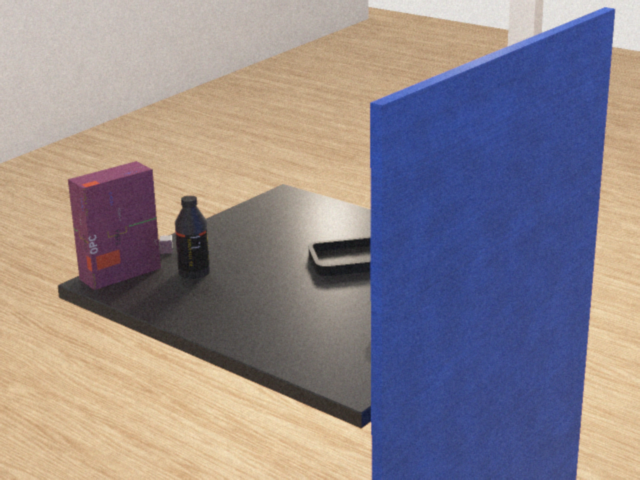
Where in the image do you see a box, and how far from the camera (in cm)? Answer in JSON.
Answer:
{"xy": [115, 224], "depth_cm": 214.8}

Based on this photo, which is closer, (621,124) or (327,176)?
(327,176)

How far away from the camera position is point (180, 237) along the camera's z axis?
2.170 m

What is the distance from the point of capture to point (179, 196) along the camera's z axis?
184.77 inches

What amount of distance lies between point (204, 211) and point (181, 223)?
2.396 m

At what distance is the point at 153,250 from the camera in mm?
2219

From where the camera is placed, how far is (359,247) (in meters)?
2.305

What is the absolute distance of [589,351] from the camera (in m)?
3.499

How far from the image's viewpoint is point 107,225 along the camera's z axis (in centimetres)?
213.7

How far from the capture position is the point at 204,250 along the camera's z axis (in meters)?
2.188

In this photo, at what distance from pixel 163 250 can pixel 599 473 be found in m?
1.324

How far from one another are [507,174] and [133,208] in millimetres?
717

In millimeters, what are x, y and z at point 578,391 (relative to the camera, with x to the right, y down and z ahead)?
(503, 295, 2280)

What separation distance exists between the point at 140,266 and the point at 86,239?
130 millimetres

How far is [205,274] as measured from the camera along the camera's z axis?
2.207 m

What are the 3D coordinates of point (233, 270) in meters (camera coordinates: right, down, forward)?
(-0.165, 0.058, 2.229)

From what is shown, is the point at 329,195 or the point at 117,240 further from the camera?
the point at 329,195

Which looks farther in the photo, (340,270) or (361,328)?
(340,270)
